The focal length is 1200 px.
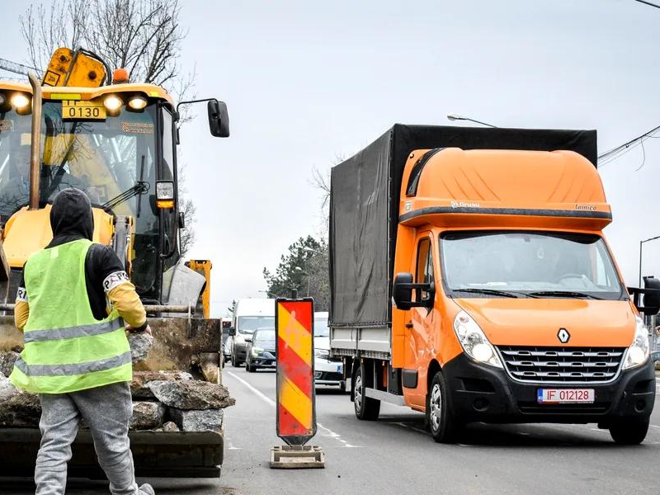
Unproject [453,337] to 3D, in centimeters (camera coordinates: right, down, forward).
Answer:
(122, 89, 1193)

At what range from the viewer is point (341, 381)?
24863 mm

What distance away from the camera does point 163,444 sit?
25.8ft

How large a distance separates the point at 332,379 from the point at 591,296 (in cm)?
1327

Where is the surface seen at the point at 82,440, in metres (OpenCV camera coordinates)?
(-1.60, 1.25, 7.72)

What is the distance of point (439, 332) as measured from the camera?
40.4ft

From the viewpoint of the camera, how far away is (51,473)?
20.2 feet

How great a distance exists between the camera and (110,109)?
1036 centimetres

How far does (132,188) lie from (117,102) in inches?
30.9

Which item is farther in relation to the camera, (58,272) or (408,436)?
(408,436)

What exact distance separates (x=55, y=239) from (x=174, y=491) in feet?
8.88

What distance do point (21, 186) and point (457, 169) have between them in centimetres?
492

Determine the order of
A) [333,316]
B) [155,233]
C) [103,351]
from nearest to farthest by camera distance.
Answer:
[103,351]
[155,233]
[333,316]

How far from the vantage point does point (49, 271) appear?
21.2ft

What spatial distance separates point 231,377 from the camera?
104 ft

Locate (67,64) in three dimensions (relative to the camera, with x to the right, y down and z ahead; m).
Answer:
(-2.68, -1.87, 12.12)

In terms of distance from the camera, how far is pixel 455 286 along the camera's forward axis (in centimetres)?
1248

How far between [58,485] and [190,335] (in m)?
2.27

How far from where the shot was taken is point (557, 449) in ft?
39.9

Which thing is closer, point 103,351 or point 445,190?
point 103,351

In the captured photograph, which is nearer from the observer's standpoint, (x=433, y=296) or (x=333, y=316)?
(x=433, y=296)

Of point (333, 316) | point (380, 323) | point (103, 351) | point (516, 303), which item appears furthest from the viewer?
point (333, 316)

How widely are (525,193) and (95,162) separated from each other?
502cm
